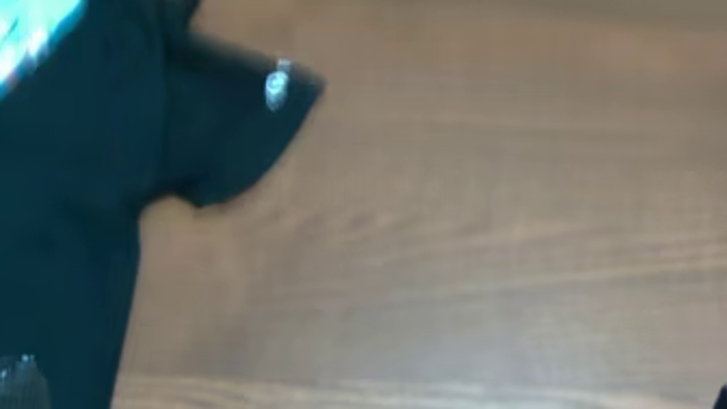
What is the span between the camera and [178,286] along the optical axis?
1.421ft

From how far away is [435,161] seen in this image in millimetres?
509

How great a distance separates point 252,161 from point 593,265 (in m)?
0.241

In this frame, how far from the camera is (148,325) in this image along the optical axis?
41.6 cm

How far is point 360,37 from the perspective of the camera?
0.586 m

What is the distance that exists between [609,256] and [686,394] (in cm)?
9.8

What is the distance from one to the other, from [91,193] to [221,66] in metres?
0.154

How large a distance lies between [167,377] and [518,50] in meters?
0.383

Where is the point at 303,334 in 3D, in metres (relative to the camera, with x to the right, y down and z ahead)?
(-0.034, 0.075, 0.420)

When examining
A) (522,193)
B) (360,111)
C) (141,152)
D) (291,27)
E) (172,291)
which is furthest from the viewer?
(291,27)

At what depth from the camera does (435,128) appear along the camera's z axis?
529 millimetres

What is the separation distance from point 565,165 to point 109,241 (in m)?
0.318

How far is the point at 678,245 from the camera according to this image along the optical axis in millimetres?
479

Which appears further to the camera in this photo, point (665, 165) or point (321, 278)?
point (665, 165)

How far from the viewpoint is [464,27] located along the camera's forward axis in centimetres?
60.5

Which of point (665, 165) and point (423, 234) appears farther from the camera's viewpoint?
point (665, 165)

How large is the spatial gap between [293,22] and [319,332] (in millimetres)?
287

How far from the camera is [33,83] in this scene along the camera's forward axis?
47.4 centimetres

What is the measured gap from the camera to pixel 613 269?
46.4 cm

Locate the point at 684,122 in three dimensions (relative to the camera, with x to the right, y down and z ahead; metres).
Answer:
(0.260, -0.067, 0.555)

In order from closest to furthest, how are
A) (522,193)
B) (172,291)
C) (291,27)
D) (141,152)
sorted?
(172,291), (141,152), (522,193), (291,27)

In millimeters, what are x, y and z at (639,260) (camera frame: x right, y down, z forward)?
(185, 37, 469)

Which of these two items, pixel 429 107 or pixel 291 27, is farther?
pixel 291 27
